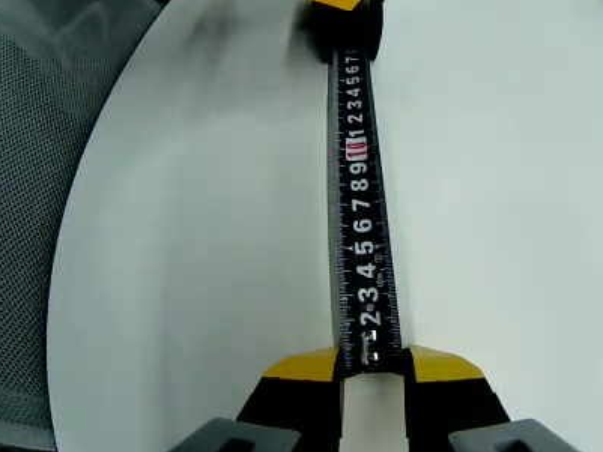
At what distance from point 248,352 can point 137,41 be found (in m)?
0.329

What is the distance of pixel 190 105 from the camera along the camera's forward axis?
0.201 metres

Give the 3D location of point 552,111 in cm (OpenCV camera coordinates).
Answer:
(15.7, -7.2, 14.7)

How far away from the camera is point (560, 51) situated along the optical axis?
0.164 meters

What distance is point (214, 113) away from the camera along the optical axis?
0.193 m

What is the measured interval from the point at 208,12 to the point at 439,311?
31.6cm

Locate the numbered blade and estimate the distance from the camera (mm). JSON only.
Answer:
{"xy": [360, 213], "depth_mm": 136}

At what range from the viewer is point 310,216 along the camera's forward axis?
0.154 meters

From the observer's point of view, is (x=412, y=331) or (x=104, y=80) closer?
(x=412, y=331)

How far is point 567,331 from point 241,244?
0.545ft

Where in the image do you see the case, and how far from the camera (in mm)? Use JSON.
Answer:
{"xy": [367, 23], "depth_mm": 157}

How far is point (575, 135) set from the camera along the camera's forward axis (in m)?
0.139

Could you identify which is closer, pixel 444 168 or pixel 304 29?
pixel 444 168

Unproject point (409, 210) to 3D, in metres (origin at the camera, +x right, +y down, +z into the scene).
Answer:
(0.051, -0.007, 0.145)

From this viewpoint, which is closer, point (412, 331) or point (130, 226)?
point (412, 331)

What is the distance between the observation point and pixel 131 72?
0.788ft

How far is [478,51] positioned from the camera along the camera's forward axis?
0.573 feet

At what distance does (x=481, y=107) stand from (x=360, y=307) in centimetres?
13.7

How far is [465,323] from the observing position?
0.122 m
